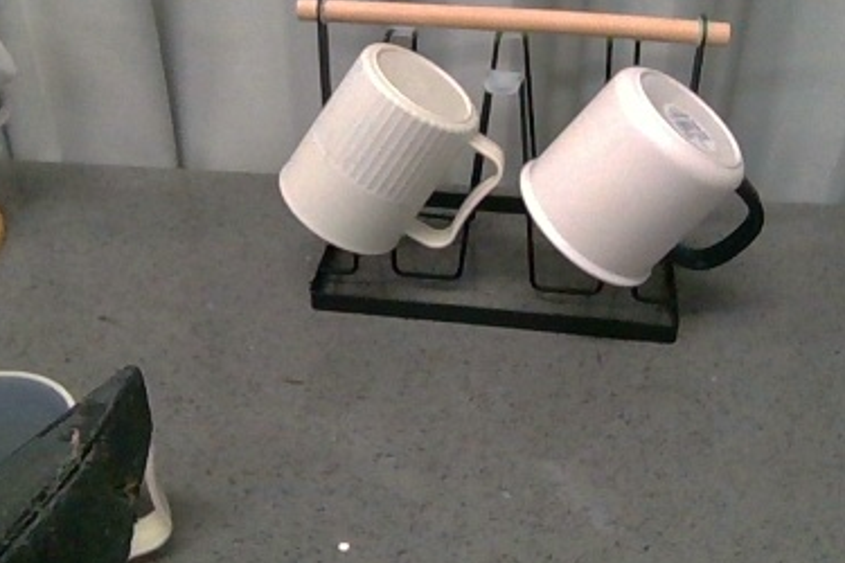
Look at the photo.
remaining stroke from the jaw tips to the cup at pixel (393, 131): 0.348 metres
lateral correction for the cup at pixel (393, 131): left
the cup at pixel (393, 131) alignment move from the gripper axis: left 0.027 metres, down 0.141 metres
